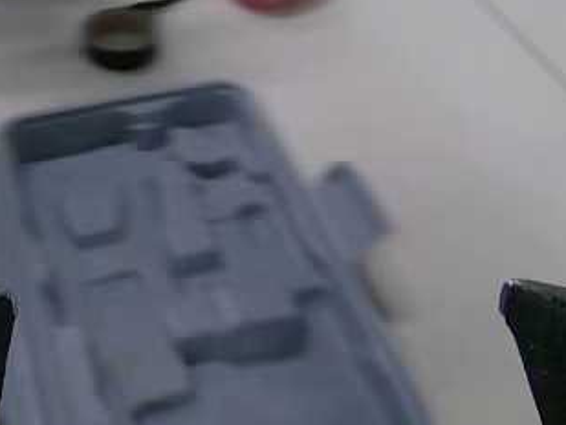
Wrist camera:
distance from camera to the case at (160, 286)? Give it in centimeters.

Approx. 27.9 cm.

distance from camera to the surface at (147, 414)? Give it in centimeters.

Approx. 24.3 cm.

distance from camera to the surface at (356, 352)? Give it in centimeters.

Approx. 26.7 cm.

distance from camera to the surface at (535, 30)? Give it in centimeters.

Approx. 43.9 cm.

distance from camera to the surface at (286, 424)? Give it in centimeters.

Approx. 24.8 cm.

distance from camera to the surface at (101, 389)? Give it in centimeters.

Approx. 24.3 cm.

